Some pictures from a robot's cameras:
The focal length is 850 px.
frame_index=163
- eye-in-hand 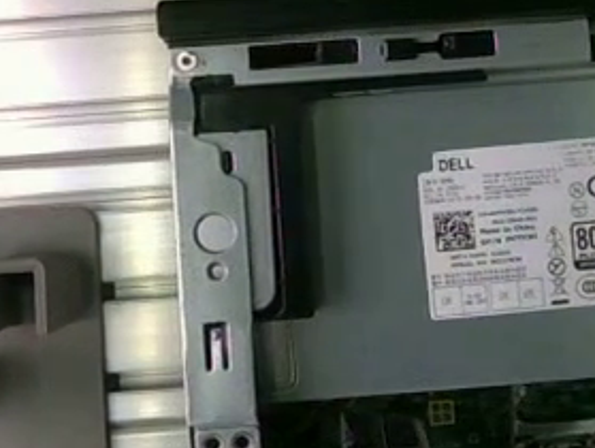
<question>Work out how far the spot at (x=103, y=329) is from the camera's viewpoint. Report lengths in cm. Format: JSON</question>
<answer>{"answer_cm": 38.0}</answer>
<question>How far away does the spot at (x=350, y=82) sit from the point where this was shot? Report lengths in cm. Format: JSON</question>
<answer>{"answer_cm": 20.7}</answer>
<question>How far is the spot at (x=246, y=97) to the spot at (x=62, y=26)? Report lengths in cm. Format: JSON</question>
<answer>{"answer_cm": 20.1}</answer>
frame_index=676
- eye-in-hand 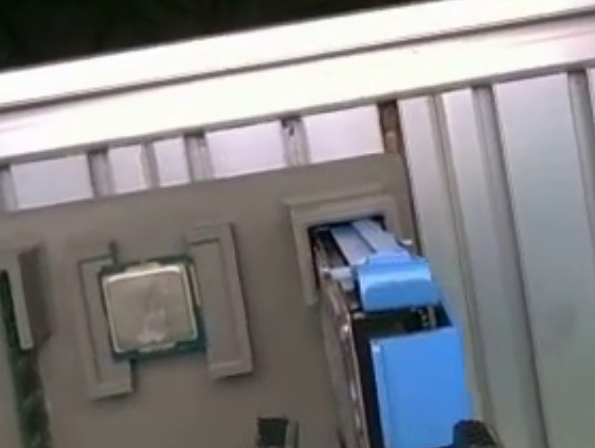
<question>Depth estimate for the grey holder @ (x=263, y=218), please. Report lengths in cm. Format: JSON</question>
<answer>{"answer_cm": 34.1}</answer>
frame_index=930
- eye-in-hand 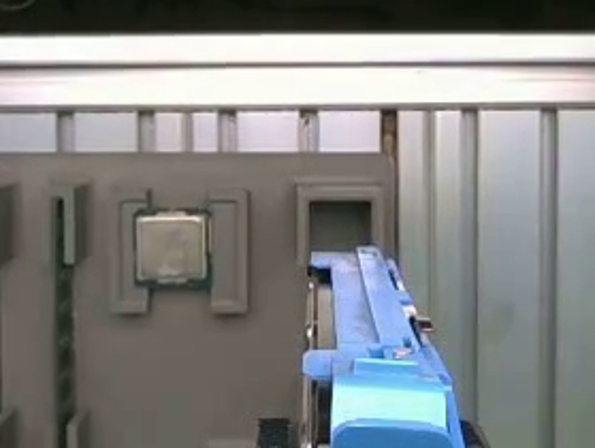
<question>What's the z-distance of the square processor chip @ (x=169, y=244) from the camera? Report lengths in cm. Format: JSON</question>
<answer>{"answer_cm": 40.3}</answer>
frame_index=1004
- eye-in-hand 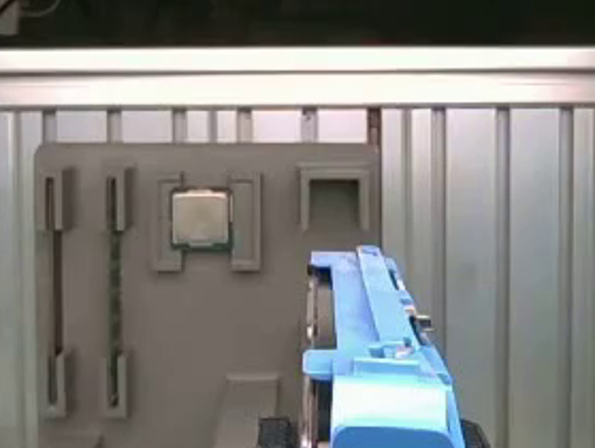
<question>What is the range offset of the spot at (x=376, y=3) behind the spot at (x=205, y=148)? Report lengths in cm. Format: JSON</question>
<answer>{"answer_cm": 81.6}</answer>
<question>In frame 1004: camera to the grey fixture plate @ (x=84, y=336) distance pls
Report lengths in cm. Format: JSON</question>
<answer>{"answer_cm": 52.6}</answer>
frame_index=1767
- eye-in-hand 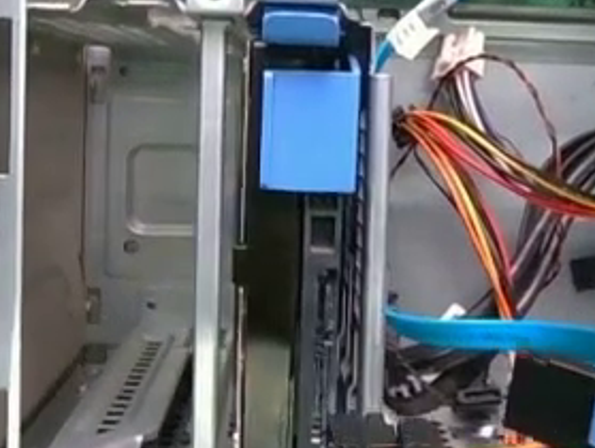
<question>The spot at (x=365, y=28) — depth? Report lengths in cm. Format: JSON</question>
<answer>{"answer_cm": 18.9}</answer>
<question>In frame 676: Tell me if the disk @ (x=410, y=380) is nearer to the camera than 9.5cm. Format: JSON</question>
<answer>{"answer": false}</answer>
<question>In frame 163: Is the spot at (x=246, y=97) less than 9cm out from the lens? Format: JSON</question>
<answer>{"answer": false}</answer>
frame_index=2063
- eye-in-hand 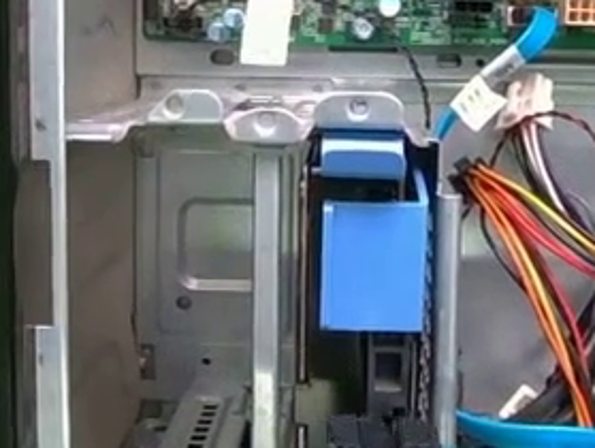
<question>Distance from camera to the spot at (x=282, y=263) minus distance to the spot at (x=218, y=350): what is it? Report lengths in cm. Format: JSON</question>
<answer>{"answer_cm": -16.1}</answer>
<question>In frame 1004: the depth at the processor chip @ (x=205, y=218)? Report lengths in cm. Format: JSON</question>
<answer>{"answer_cm": 50.4}</answer>
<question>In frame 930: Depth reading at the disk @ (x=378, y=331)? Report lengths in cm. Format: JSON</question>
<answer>{"answer_cm": 17.2}</answer>
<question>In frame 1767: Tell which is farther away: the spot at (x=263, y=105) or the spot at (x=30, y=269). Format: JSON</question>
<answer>{"answer": "spot at (x=30, y=269)"}</answer>
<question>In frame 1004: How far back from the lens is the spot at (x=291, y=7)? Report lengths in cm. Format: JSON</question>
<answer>{"answer_cm": 132.7}</answer>
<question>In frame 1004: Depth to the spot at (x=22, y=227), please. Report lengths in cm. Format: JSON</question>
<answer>{"answer_cm": 52.8}</answer>
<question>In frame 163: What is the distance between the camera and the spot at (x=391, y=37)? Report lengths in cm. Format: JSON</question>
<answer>{"answer_cm": 20.2}</answer>
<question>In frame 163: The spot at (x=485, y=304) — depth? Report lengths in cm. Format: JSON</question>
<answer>{"answer_cm": 21.6}</answer>
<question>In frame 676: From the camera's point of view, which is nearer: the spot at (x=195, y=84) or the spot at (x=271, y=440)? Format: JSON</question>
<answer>{"answer": "spot at (x=271, y=440)"}</answer>
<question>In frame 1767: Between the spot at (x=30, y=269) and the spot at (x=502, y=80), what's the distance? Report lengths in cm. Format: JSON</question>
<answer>{"answer_cm": 19.1}</answer>
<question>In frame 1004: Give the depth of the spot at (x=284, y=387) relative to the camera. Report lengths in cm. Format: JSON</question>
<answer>{"answer_cm": 53.0}</answer>
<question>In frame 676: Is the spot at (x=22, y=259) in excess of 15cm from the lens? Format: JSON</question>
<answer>{"answer": true}</answer>
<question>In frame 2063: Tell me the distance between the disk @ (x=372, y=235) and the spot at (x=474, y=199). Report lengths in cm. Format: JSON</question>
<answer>{"answer_cm": 11.5}</answer>
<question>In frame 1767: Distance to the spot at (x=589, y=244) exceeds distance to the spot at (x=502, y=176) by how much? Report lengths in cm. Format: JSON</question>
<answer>{"answer_cm": 7.2}</answer>
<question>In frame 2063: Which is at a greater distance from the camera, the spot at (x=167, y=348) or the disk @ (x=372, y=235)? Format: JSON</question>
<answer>{"answer": "spot at (x=167, y=348)"}</answer>
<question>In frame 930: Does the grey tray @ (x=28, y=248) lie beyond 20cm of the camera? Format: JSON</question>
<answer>{"answer": true}</answer>
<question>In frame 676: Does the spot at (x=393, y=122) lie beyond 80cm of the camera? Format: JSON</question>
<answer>{"answer": false}</answer>
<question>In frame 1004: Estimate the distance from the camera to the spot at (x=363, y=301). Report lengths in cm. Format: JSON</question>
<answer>{"answer_cm": 19.0}</answer>
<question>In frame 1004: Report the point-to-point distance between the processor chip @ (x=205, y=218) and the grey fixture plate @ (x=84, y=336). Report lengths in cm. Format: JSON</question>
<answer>{"answer_cm": 10.5}</answer>
